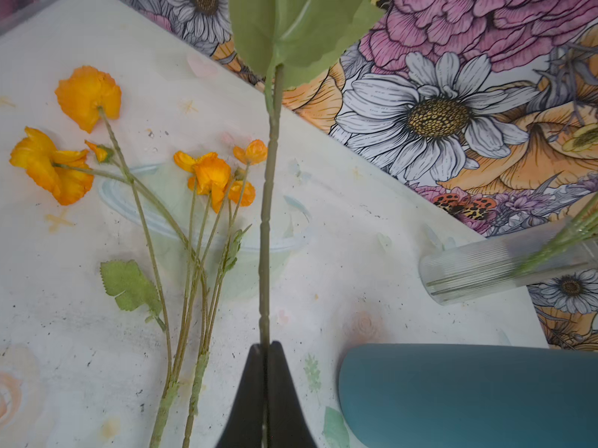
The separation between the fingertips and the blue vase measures 8 inches.
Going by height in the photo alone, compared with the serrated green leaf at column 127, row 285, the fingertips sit lower.
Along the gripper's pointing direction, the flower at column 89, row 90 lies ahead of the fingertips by 9 inches.
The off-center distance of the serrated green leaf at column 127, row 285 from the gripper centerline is 5 inches left.
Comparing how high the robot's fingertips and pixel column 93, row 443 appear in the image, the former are higher.
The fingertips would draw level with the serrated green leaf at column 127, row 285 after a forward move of 4 inches.
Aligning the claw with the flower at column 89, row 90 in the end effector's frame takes 7 inches left and 3 inches up.
